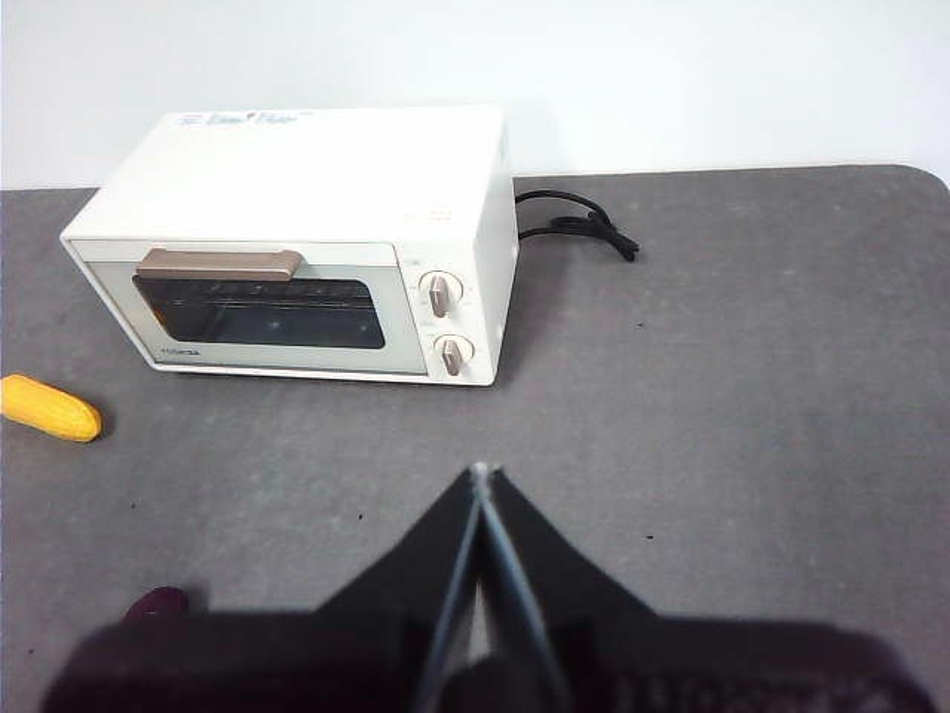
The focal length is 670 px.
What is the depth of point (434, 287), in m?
0.539
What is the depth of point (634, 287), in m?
0.750
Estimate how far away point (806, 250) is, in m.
0.763
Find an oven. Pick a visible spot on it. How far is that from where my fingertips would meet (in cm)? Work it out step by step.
Where the fingertips would meet: at (486, 483), depth ≈ 13.4 cm
Oven: at (297, 238), depth ≈ 52.6 cm
Forward = object depth - fingertip depth = 52.6 - 13.4 = 39.2 cm
Right of the fingertips ≈ -14.8 cm
Down from the fingertips ≈ -11.7 cm
Straight-line distance = √(forward² + right² + down²) = √(39.2² + (-14.8)² + (-11.7)²) = 43.5 cm
